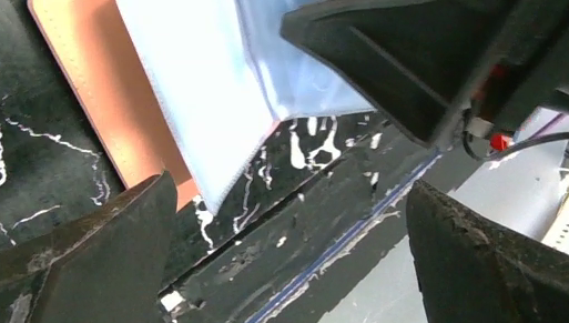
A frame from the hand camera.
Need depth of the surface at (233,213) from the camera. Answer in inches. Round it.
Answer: 10
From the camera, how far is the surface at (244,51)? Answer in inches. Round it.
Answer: 8
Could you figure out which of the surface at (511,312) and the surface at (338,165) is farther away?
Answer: surface at (338,165)
